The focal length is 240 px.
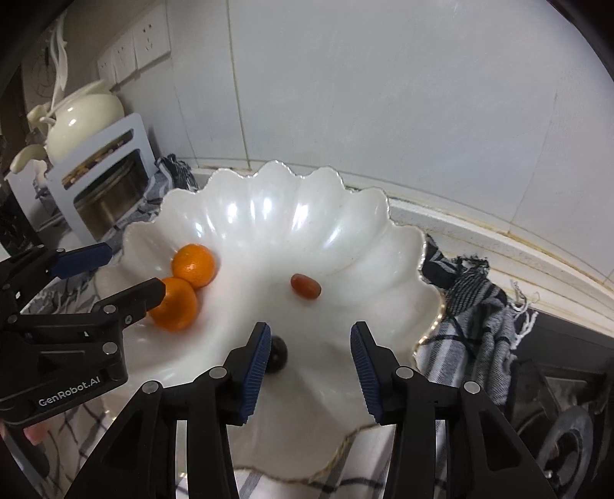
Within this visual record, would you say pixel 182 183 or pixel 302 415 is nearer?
pixel 302 415

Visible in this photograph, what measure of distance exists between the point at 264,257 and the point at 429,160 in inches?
7.79

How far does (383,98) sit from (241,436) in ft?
1.013

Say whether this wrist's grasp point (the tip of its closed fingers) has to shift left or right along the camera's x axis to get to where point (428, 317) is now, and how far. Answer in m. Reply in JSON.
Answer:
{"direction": "right", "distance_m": 0.072}

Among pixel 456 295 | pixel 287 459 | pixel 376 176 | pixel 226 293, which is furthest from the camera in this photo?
pixel 376 176

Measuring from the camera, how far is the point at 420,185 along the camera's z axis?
0.226 metres

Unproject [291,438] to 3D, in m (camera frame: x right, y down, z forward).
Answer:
(-0.014, 0.126, 0.137)

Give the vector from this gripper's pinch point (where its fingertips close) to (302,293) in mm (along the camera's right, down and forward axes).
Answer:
(-8, -11, 75)

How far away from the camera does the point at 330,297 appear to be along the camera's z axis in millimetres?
208

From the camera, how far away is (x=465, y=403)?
55 mm

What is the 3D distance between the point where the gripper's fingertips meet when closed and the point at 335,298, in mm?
80

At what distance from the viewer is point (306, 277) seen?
8.19 inches

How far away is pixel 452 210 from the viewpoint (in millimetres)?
228

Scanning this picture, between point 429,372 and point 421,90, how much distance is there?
0.240 m

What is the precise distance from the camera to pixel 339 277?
0.221 meters

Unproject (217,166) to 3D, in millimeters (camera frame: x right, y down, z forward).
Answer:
(-141, -146, 314)

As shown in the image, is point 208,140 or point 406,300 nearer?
point 406,300

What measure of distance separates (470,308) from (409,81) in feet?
0.685

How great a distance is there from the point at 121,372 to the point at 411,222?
0.914 ft

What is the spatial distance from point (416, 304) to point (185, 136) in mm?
374

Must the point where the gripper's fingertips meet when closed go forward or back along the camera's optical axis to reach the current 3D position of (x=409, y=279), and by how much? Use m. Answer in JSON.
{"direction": "forward", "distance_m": 0.039}

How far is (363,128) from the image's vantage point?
8.07 inches

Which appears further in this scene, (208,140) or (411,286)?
(208,140)

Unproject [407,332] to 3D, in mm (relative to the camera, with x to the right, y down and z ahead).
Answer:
(64, 45, 142)

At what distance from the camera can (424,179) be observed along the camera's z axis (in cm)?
21.9

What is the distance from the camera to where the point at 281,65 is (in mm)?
176

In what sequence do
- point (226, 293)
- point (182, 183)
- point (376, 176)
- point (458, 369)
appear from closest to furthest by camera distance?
point (458, 369) → point (226, 293) → point (376, 176) → point (182, 183)
